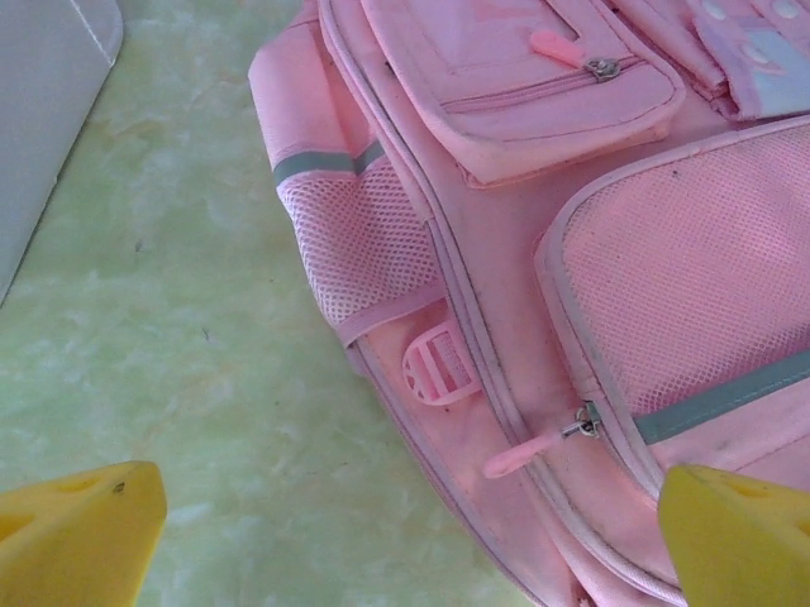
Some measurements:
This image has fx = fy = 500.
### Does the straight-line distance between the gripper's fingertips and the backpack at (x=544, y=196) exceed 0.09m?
yes

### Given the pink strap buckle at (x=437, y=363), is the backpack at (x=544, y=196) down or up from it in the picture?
up

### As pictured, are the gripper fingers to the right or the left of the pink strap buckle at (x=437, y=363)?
left

